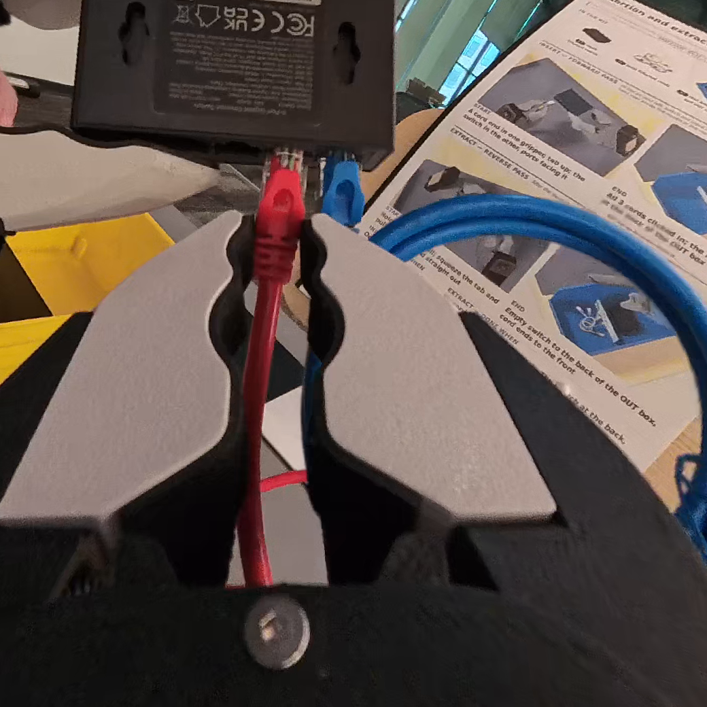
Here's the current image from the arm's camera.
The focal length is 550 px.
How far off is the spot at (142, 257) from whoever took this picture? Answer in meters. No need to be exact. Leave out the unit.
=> 0.53
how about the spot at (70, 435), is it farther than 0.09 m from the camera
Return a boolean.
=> False
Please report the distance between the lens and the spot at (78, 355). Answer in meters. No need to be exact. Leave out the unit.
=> 0.08
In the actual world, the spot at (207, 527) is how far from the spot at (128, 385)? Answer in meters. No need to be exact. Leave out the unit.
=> 0.02
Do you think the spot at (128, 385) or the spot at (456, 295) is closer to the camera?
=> spot at (128, 385)
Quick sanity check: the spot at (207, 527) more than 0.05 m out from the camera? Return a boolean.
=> True
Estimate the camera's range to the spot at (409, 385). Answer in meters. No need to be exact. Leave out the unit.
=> 0.08
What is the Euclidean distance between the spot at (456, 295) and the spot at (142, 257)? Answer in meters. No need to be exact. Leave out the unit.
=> 0.31
